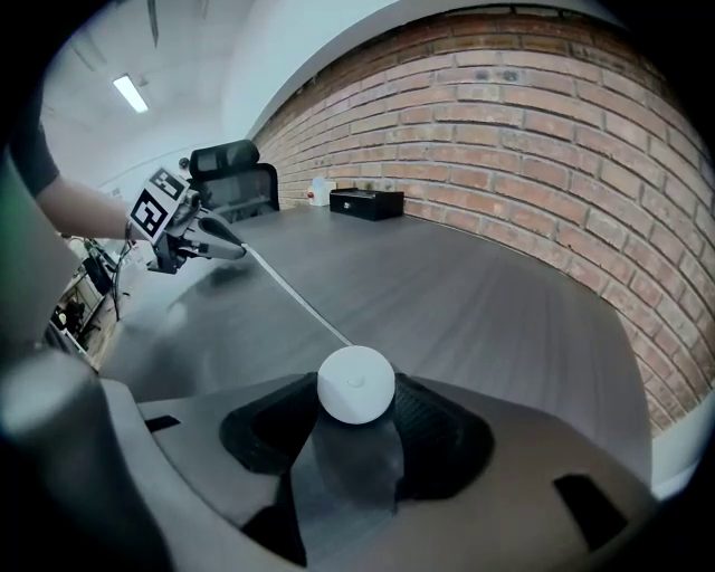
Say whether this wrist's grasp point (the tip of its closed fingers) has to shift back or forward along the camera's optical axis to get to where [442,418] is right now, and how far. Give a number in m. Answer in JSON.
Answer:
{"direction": "back", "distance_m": 0.052}

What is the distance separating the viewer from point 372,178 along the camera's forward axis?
1.922 ft

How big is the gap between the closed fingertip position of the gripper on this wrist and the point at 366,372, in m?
0.014

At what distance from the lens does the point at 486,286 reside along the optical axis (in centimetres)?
21.7

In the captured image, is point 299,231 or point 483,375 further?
point 299,231

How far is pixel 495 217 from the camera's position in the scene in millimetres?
349

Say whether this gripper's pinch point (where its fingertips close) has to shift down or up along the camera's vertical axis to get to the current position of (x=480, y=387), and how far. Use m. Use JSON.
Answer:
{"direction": "down", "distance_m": 0.027}

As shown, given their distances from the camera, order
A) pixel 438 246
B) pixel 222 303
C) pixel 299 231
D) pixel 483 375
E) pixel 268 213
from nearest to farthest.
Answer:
pixel 483 375 < pixel 222 303 < pixel 438 246 < pixel 299 231 < pixel 268 213

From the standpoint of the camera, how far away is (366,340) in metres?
0.152

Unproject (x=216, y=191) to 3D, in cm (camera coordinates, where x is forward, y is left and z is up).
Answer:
(60.5, 68.4, 46.5)

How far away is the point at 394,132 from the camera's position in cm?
43.5

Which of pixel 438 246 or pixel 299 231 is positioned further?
pixel 299 231

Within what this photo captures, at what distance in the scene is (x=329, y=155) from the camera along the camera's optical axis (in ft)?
2.278

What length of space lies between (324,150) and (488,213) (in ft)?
2.593

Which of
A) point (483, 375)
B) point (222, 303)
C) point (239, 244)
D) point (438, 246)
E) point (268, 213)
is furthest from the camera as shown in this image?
point (268, 213)

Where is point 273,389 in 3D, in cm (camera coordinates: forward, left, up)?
(11.5, 6.8, -8.1)

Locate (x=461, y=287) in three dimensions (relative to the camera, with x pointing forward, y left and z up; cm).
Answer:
(21.5, -14.5, 0.1)

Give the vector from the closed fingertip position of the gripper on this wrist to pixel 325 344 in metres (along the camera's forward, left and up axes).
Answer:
(0.042, 0.023, 0.001)

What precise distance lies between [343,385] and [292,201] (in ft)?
4.534

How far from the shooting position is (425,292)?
0.209 m

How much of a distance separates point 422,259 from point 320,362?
23.7cm

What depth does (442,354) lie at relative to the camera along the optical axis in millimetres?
136

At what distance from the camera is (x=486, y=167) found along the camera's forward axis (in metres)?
0.310

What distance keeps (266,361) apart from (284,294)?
3.80 inches

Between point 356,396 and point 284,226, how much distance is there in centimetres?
52.3

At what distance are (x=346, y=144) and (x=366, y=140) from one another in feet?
0.396

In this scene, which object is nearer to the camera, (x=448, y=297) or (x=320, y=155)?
(x=448, y=297)
